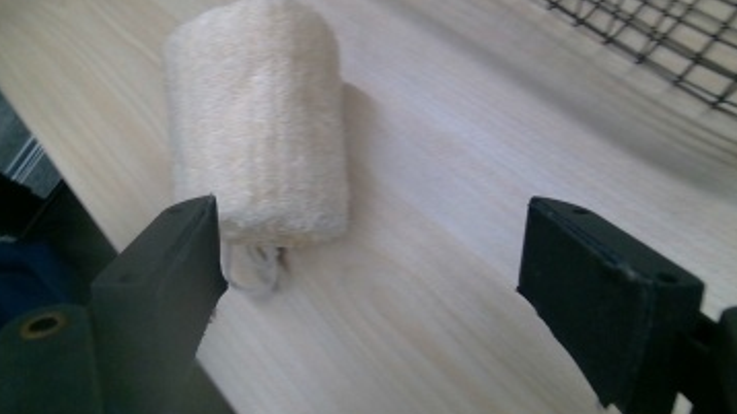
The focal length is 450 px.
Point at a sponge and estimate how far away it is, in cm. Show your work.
Position in the image: (250, 56)
Edges: (172, 129), (340, 118)
Apparent size = sqrt((340 - 172)^2 + (129 - 118)^2) = 168 px
Actual size: about 5.8 cm
Depth = focal length * actual size / apparent size = 450 * 5.8 / 168 = 15.5 cm
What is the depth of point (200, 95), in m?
0.144
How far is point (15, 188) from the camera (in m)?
0.490
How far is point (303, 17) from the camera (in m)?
0.150
